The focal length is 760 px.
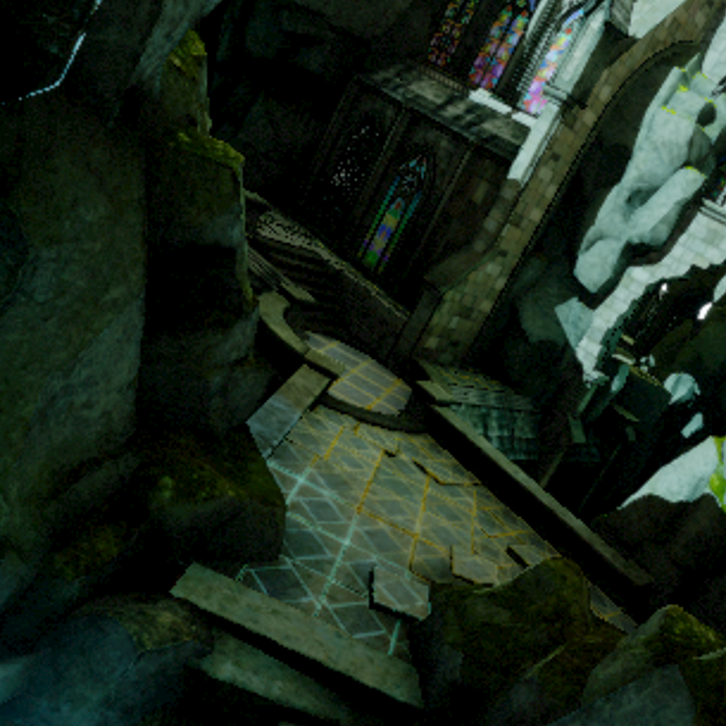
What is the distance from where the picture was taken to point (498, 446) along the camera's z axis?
78.9 ft

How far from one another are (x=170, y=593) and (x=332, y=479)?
538 cm

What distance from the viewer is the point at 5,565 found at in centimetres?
860

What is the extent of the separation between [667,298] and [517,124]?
19.4 metres

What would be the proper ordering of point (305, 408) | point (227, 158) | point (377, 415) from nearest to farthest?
point (227, 158), point (305, 408), point (377, 415)

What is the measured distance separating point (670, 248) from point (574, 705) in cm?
1828

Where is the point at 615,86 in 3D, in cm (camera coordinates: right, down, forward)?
(777, -839, 2229)

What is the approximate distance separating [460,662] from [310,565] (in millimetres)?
3335

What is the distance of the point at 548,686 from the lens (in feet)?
28.5

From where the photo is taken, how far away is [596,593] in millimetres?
15977

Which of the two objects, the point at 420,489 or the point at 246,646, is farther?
the point at 420,489

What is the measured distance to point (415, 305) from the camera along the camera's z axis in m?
23.5

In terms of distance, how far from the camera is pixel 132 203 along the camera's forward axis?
31.4 ft

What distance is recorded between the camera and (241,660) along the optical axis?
32.8 ft

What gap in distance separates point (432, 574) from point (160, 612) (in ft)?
17.8

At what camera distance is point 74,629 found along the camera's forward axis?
376 inches

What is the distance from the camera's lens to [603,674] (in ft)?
26.8

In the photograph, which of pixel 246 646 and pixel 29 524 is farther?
pixel 246 646

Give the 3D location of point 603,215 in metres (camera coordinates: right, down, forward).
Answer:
(7.83, -4.73, 23.59)

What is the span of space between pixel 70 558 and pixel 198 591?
189 cm

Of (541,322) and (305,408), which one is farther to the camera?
(541,322)

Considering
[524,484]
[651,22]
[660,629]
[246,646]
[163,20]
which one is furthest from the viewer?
[651,22]

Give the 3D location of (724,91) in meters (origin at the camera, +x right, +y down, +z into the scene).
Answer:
(11.58, -8.65, 22.75)
